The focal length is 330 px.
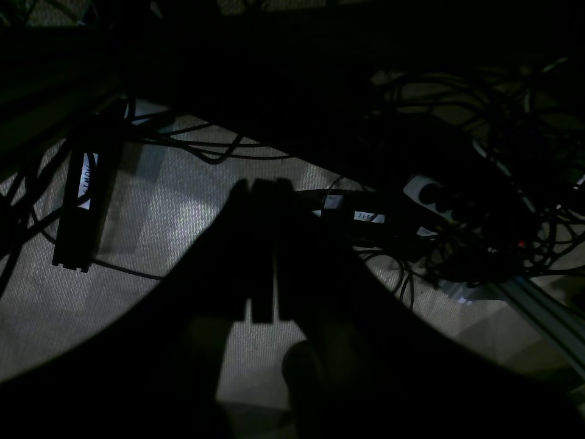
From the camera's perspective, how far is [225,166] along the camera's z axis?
0.567 meters

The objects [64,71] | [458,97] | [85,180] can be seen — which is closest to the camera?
[64,71]

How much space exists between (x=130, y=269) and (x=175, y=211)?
14.0 centimetres

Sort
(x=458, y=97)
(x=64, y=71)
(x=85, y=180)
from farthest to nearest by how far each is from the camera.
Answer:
1. (x=458, y=97)
2. (x=85, y=180)
3. (x=64, y=71)

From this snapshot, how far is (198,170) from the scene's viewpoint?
56.0 centimetres

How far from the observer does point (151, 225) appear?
1.908 ft

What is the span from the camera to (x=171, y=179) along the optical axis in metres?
0.557

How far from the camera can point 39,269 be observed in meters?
0.529

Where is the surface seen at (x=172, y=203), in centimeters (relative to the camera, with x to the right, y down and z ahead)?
(-20.8, -2.7, 57.5)

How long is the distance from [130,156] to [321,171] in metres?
0.320

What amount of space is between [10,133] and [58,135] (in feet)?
0.192

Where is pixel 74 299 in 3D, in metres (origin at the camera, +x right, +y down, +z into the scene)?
(-0.376, 0.137, 0.566)

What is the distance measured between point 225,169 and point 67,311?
14.53 inches

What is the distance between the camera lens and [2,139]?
0.166 m

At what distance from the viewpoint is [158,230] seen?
0.588 meters

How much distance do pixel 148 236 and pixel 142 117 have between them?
0.704 feet

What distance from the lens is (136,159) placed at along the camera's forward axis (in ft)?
1.741

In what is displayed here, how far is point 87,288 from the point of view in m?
0.564

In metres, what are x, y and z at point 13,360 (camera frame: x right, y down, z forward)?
(-0.505, 0.254, 0.586)

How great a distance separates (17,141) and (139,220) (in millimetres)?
410

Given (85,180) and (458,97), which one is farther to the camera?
(458,97)

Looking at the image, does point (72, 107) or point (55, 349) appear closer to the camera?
point (72, 107)

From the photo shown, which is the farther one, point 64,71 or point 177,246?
point 177,246
